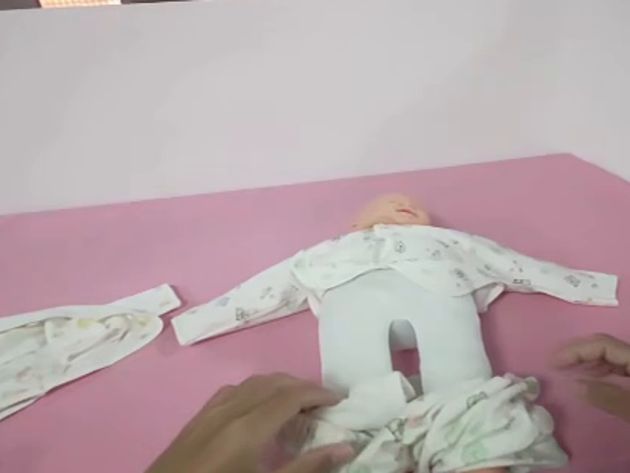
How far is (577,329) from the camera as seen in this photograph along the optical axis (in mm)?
512

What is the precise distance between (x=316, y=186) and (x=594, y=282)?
63.8 centimetres

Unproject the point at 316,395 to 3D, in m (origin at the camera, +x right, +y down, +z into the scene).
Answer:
(0.006, 0.136, 0.366)

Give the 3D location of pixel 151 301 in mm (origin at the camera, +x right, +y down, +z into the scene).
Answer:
(-199, 99, 695)

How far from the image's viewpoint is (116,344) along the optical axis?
0.623m

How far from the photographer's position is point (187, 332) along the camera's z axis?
603 mm

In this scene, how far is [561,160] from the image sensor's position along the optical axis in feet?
3.163

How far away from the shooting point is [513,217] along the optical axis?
79.5 centimetres

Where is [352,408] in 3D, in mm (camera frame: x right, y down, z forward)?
(31, 155, 383)

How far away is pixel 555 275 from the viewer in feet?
1.804

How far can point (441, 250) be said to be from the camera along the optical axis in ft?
1.825

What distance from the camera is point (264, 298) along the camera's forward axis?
61.0 centimetres

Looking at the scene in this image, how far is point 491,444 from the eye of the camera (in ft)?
1.121

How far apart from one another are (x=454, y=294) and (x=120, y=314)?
402 millimetres
